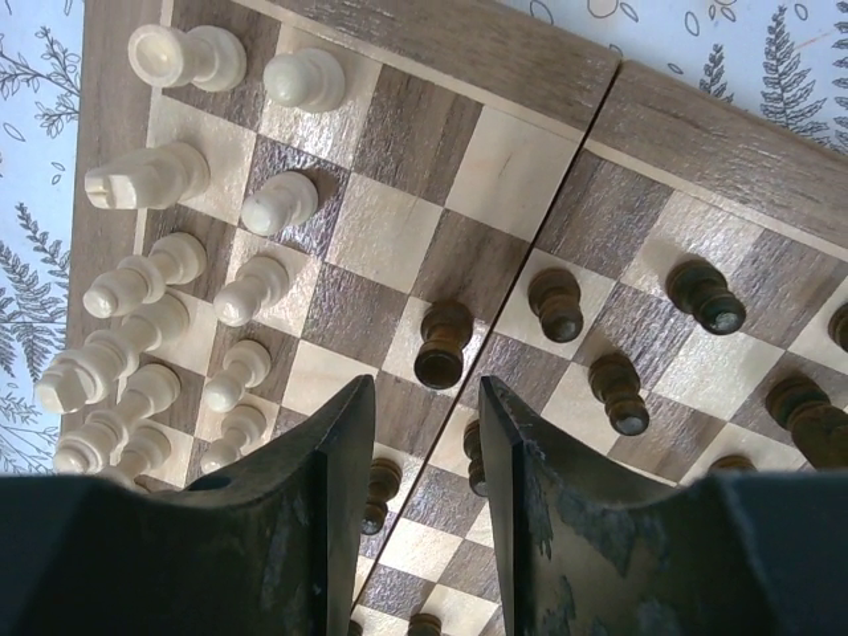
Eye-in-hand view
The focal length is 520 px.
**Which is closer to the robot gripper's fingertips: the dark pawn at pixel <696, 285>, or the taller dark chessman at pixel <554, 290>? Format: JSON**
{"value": "taller dark chessman"}

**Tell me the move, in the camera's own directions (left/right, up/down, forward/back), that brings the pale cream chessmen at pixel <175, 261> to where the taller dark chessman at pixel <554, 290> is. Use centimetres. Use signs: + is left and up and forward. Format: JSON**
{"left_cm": -11.5, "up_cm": -1.0, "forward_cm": -1.0}

